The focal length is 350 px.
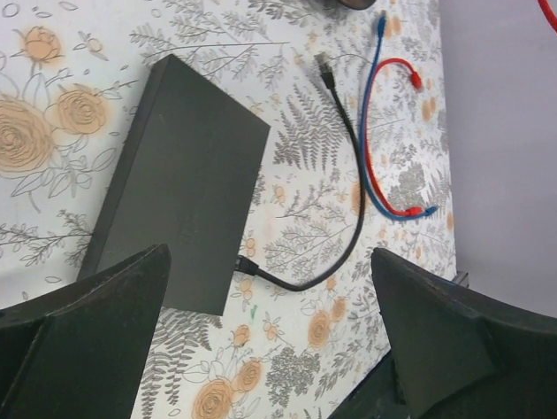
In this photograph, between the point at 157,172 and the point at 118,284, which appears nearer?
the point at 118,284

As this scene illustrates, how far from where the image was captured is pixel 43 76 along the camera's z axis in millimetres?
193

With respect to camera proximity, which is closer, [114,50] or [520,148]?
[114,50]

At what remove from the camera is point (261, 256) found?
319 mm

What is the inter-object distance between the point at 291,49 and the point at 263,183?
0.473 feet

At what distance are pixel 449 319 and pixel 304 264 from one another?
0.927 feet

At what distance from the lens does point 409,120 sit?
0.56 meters

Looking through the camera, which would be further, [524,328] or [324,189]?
[324,189]

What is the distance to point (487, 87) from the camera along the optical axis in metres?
0.68

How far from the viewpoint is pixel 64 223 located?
0.20 metres

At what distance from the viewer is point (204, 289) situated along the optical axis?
243 mm

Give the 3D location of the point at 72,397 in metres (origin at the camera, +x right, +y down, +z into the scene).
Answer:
(-0.048, 0.043, 0.078)

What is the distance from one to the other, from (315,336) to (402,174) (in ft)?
0.98

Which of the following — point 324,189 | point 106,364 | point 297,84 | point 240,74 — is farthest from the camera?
point 324,189

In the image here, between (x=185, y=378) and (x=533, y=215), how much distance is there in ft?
2.34

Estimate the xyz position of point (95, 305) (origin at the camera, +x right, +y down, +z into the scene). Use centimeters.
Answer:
(-4.7, 2.5, 8.8)

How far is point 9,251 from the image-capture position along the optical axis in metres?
0.18

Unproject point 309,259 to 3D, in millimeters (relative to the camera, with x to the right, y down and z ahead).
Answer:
(33, 53, 370)

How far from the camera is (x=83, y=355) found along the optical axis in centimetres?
8.3

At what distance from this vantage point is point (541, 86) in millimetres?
628

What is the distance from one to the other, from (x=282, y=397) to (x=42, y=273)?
251 millimetres

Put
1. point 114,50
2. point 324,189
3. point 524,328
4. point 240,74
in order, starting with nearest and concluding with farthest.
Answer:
1. point 524,328
2. point 114,50
3. point 240,74
4. point 324,189

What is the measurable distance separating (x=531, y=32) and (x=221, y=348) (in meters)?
0.74
